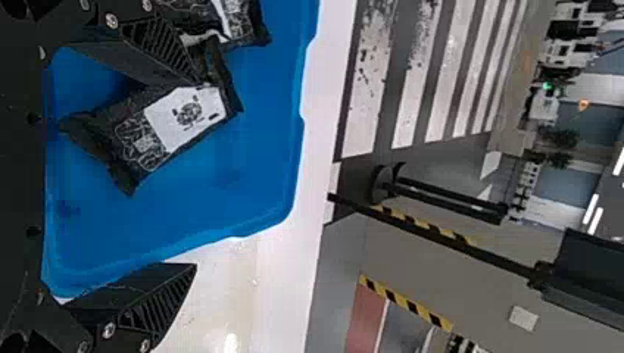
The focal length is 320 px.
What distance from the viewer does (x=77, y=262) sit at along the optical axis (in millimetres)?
226

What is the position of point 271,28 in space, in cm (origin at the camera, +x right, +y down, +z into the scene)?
(-4.3, -15.4, 33.3)

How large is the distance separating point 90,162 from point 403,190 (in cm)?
236.8

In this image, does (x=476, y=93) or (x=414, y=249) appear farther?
(x=476, y=93)

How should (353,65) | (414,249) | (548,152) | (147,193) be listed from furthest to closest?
(548,152) → (414,249) → (353,65) → (147,193)

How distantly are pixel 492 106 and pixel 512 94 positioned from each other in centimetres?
123.0

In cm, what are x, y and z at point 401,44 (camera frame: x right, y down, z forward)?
(62.0, -91.5, 222.0)

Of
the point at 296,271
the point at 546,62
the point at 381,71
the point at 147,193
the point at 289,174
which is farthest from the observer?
the point at 546,62

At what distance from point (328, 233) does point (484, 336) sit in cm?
127.3

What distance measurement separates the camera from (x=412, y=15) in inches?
88.09

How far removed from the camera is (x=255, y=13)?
0.308m

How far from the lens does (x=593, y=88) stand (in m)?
8.522

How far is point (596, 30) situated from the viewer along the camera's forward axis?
7212 mm

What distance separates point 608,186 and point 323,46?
11.263 metres

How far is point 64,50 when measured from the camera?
0.234 metres

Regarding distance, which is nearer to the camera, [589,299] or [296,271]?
[296,271]

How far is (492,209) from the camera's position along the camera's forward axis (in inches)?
87.76

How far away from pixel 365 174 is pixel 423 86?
3.282 feet

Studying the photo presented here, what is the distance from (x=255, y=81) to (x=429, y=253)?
7.543ft

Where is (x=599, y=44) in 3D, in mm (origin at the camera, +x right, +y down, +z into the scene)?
(7020, -3197, 7727)

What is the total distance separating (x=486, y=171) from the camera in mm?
6421

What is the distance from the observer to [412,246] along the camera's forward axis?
242.3cm

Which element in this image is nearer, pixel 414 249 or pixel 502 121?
pixel 414 249
